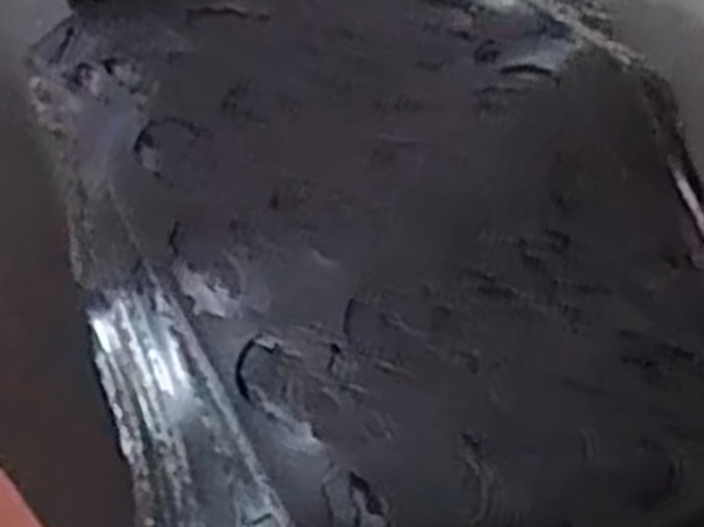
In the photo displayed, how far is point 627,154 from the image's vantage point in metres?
1.237

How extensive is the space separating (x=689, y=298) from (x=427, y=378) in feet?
0.967

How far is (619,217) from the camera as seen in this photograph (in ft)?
4.003

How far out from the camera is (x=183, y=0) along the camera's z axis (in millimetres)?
1576

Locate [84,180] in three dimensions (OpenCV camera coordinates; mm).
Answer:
(-318, -99, 1398)

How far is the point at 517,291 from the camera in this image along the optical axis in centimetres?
119.3

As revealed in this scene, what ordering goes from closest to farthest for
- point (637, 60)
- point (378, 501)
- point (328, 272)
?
point (378, 501)
point (328, 272)
point (637, 60)

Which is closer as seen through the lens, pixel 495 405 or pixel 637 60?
pixel 495 405

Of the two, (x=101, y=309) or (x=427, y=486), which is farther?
(x=101, y=309)

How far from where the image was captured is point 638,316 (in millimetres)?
1182

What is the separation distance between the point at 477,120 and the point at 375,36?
0.254 m

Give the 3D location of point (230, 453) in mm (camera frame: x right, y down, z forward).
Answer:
(-115, 182, 1129)

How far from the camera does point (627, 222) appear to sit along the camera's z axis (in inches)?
48.00

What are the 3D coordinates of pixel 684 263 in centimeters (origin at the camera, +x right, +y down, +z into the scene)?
(35.1, 0.0, 123.5)

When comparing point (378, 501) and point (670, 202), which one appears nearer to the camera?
point (378, 501)

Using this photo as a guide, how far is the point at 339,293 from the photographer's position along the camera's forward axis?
46.81 inches

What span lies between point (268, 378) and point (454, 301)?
0.200 meters

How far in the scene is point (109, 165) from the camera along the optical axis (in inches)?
55.47

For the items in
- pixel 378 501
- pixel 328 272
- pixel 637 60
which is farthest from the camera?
pixel 637 60

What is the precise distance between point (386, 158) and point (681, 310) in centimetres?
35.1

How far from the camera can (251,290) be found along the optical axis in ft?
3.923

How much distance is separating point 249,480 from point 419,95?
473mm

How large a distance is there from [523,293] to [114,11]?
28.03 inches
